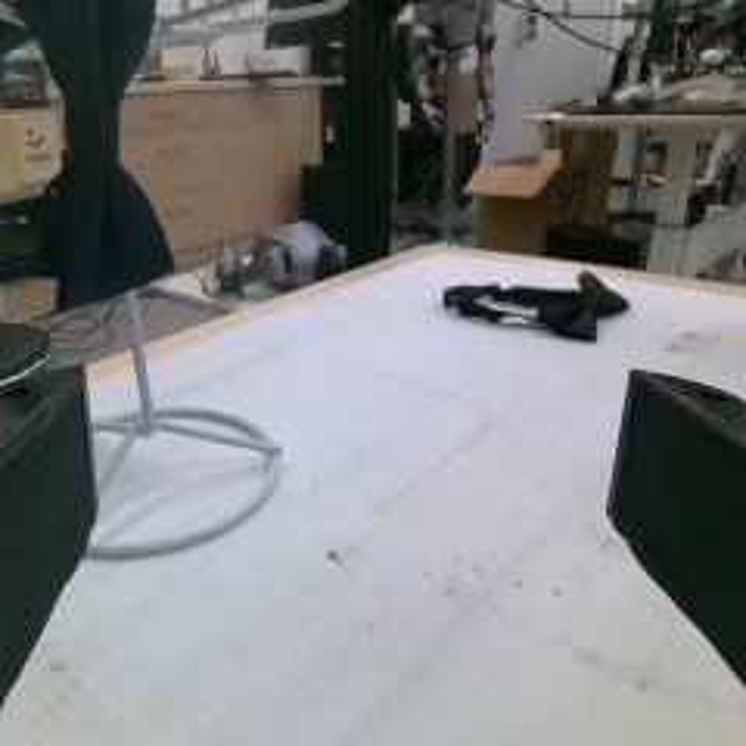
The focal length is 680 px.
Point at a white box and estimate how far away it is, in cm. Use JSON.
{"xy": [17, 138], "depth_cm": 147.5}
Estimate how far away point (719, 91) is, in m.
2.114
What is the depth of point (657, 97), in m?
2.139
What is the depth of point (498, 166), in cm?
229.2
